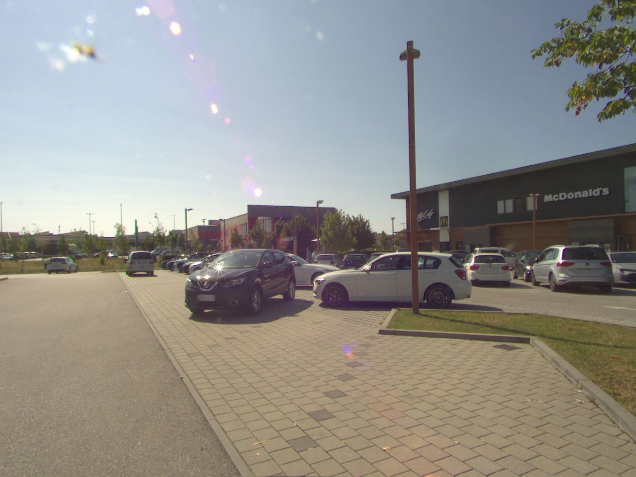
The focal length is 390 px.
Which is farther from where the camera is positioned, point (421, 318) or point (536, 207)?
point (536, 207)

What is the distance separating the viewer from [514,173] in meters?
41.1

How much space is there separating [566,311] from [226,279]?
8.30 metres

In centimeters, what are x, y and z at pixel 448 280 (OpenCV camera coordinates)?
(327, 101, 999)

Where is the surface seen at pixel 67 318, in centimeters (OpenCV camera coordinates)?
(-586, 180, 878)

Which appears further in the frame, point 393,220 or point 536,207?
point 393,220

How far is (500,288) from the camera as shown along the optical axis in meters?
16.3

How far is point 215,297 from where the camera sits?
8701mm

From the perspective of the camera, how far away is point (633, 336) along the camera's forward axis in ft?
22.1

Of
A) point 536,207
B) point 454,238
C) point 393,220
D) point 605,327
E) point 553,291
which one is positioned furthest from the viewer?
point 393,220

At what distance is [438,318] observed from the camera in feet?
27.1

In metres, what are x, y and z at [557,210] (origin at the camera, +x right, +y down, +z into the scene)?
(22.99, -2.59, 39.09)

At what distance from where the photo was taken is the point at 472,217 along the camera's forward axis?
156ft

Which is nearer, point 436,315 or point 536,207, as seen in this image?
point 436,315

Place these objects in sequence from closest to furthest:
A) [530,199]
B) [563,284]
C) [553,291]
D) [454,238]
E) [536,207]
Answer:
[563,284], [553,291], [536,207], [530,199], [454,238]

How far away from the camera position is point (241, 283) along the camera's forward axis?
9037mm

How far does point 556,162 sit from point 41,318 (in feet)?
135

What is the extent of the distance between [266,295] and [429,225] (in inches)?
1818

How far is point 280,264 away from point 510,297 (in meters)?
7.48

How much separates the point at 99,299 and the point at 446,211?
149 ft

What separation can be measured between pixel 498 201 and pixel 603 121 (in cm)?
4468

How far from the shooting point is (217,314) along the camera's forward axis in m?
9.63

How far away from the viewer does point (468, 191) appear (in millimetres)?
48225
